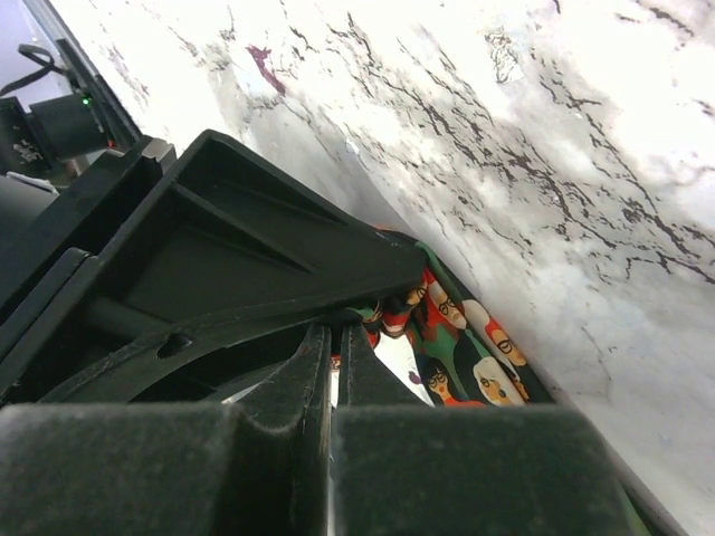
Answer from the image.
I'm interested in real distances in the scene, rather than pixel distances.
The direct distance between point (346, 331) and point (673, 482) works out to 9.5 centimetres.
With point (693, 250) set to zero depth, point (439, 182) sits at 4.6 centimetres.
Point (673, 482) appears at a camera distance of 11.3 centimetres.
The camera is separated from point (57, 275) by 10.2 centimetres.
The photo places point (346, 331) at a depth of 12.9 centimetres.
